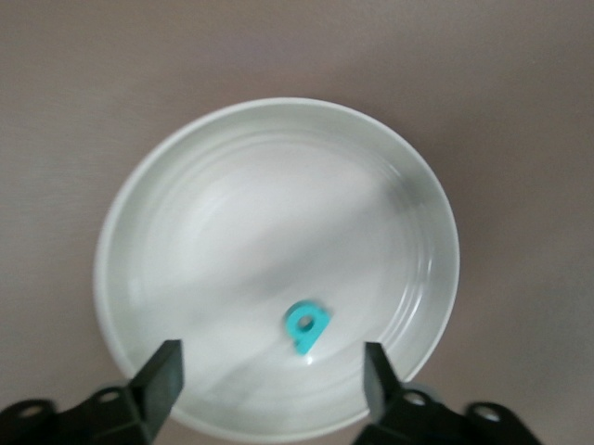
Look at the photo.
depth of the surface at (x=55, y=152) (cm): 18.7
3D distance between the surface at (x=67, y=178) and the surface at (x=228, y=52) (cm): 11.0
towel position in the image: no towel in view
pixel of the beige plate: (x=260, y=213)
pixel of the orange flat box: not visible
